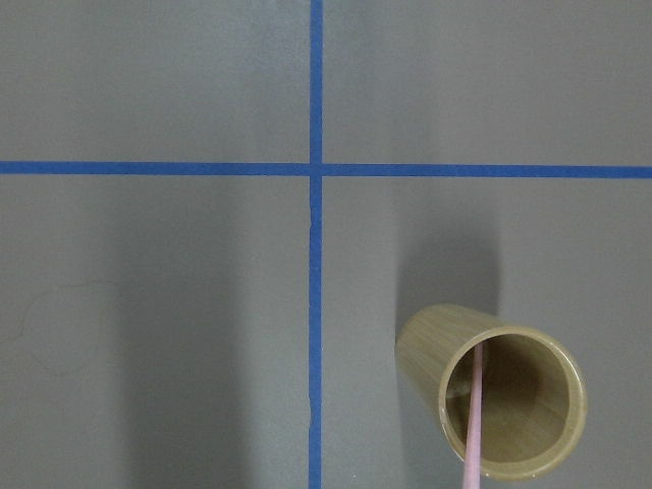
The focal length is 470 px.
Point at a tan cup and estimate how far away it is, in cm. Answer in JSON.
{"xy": [533, 384], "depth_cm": 29.7}
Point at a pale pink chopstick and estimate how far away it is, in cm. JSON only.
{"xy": [472, 458], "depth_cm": 24.0}
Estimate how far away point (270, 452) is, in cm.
36.9
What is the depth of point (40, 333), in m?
0.36
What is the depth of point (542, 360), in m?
0.28
